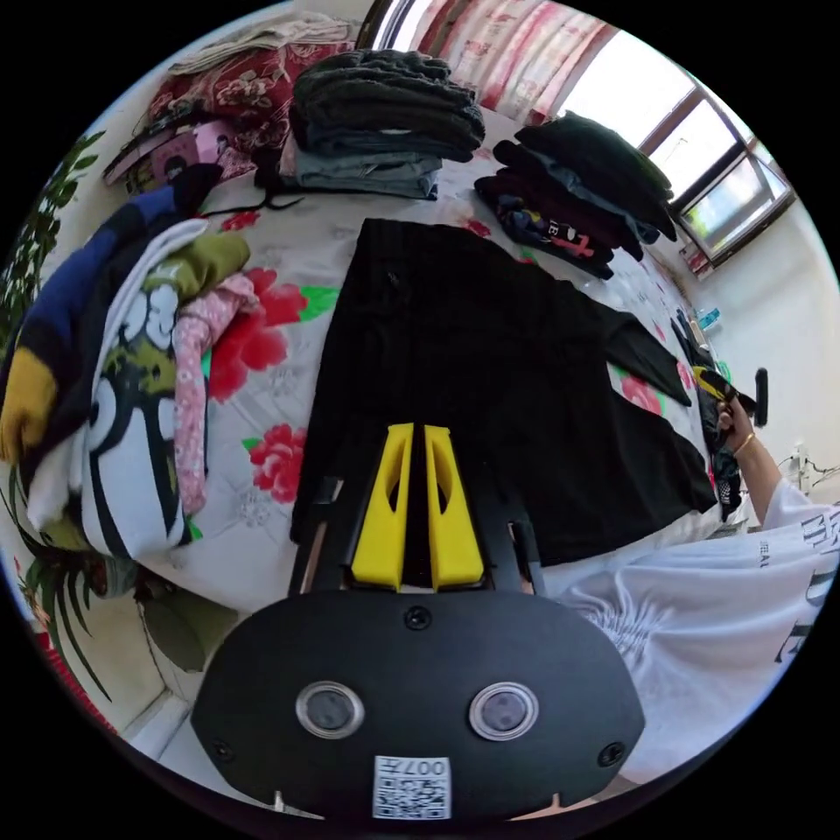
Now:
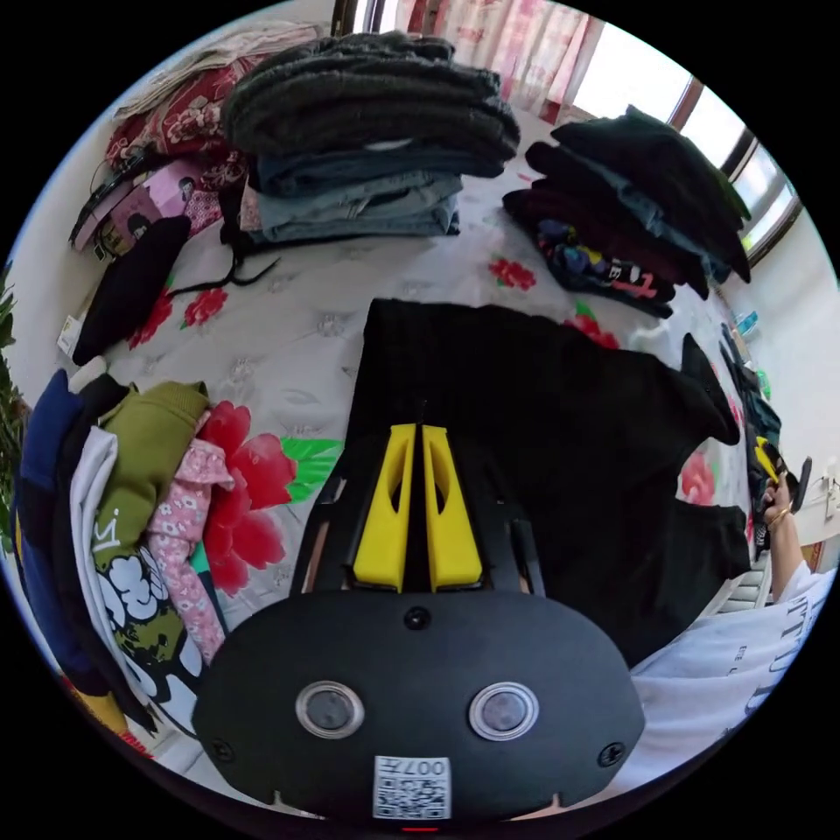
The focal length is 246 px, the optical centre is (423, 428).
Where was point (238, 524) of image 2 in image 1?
[249, 339]
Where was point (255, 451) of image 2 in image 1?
[277, 292]
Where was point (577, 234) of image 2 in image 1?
[524, 202]
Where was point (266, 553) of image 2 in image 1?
[268, 357]
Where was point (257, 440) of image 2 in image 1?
[279, 287]
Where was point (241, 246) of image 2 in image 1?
[272, 187]
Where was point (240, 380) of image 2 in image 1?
[270, 258]
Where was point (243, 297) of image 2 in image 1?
[274, 216]
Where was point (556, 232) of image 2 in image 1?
[509, 202]
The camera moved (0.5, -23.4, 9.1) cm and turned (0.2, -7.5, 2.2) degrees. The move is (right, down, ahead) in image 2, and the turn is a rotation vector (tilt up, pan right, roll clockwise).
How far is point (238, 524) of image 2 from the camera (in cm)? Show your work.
Match in image 1: (249, 339)
Lens distortion: too large to triangulate
Depth: about 23.3 cm
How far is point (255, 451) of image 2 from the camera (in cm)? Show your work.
Match in image 1: (277, 292)
Lens distortion: too large to triangulate
Depth: about 25.9 cm
